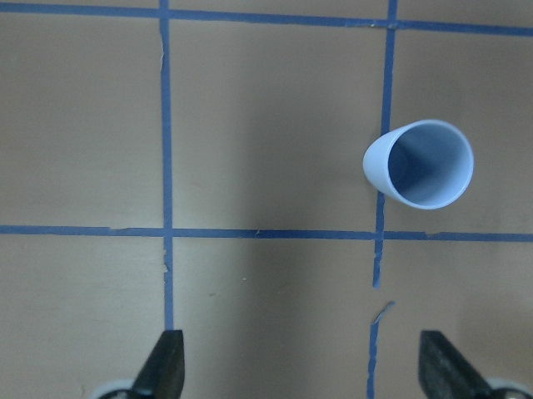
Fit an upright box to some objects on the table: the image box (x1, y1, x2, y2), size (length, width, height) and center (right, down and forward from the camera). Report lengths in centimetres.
light blue cup: [363, 120, 474, 209]; [9.3, 8.6, 8.4]; [15.5, -4.1, 41.6] cm

